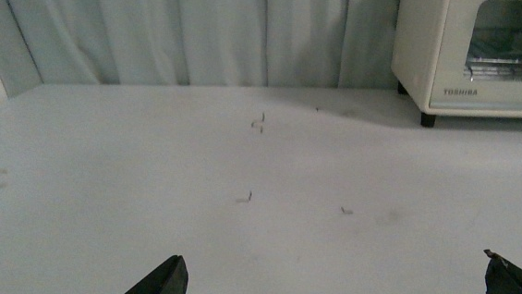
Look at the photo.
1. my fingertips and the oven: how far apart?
About 17 in.
